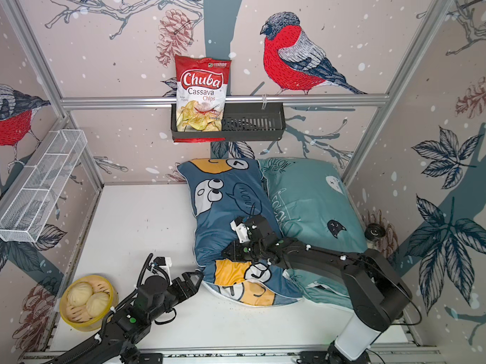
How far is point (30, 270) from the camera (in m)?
0.814
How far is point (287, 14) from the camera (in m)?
0.785
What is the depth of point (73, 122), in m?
1.009
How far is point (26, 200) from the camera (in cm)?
74.7
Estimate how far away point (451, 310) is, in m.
0.720
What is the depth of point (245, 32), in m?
0.819
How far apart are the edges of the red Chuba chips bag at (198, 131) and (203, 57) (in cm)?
23.8
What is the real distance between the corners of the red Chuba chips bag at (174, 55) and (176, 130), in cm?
23.7
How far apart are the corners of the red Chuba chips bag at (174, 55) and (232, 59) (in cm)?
19.0
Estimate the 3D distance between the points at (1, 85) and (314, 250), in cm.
93.9
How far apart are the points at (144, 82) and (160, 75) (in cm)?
6.3
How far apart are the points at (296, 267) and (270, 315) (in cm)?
29.8
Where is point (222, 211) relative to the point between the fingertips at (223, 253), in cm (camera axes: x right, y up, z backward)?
-0.3, 14.6, -4.2
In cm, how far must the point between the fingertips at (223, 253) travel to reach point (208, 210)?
17.0
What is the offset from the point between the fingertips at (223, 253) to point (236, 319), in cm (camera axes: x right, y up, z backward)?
3.9, -20.3, 6.0
